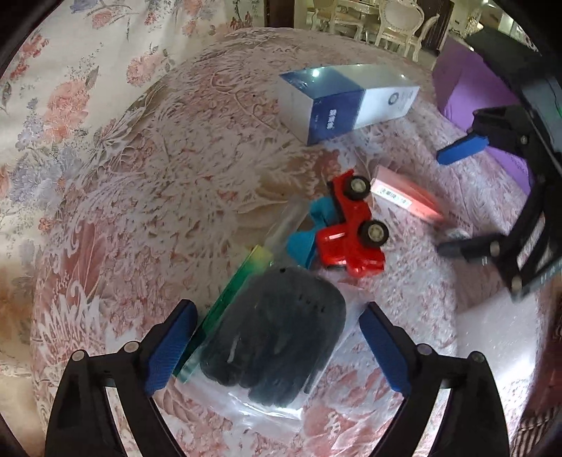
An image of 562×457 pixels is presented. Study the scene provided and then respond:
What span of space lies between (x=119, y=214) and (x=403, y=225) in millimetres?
213

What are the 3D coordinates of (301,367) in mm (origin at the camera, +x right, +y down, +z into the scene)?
(10, 53, 82)

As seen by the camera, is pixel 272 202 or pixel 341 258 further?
pixel 272 202

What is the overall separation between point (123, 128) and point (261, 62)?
0.641 ft

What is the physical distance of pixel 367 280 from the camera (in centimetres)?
12.1

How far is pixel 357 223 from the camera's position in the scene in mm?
98

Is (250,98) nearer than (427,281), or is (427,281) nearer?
(427,281)

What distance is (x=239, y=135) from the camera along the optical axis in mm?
161

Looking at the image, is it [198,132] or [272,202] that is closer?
[272,202]

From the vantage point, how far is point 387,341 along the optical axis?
7.5 centimetres

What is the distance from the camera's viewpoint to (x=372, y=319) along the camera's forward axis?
0.303ft

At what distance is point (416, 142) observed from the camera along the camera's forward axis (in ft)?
0.541

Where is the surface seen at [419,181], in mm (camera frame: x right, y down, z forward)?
(118, -51, 148)

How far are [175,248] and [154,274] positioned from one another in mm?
23

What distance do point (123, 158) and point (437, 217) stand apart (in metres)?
0.278

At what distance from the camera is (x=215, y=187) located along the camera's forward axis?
143 mm

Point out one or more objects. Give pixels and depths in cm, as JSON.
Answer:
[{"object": "red toy car", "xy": [351, 228], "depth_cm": 9.9}, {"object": "bagged dark glove", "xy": [277, 337], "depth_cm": 8.7}]

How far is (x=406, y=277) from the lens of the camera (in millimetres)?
121
